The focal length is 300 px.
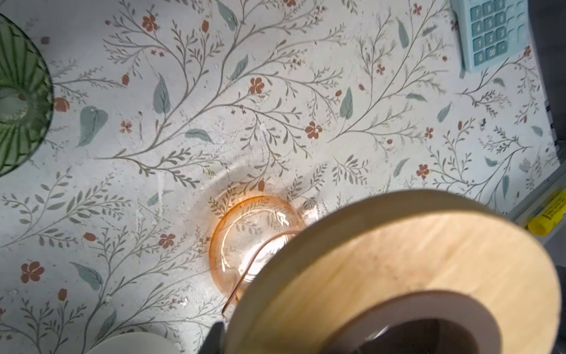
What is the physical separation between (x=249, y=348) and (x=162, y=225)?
231 mm

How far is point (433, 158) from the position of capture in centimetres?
39.3

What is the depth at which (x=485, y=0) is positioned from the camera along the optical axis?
37.1 cm

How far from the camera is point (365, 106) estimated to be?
1.140 feet

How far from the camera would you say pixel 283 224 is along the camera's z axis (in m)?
0.321

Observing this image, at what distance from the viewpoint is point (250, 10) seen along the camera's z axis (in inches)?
11.33

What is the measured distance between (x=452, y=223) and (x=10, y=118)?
30.1 cm

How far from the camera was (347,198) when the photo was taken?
350 millimetres

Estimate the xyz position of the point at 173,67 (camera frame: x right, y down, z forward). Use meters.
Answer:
(-0.099, -0.093, 0.267)

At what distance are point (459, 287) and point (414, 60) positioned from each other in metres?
0.350

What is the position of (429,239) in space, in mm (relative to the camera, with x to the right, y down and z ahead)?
(34, 13, 70)

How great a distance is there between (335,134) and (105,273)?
0.850ft

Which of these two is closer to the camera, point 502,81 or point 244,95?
point 244,95

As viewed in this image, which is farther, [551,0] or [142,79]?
[551,0]

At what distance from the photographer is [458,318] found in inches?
3.16

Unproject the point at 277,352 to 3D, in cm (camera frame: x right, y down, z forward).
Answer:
(-0.1, 3.9, 7.2)

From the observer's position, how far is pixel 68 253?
0.821 ft

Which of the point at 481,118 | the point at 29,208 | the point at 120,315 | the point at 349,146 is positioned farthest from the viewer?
the point at 481,118

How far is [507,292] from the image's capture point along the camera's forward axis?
0.082m

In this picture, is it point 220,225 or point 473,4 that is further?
point 473,4

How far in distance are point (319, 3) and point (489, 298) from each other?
12.15 inches

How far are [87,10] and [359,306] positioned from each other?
0.290 metres

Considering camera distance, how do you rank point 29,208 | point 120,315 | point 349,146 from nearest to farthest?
1. point 29,208
2. point 120,315
3. point 349,146
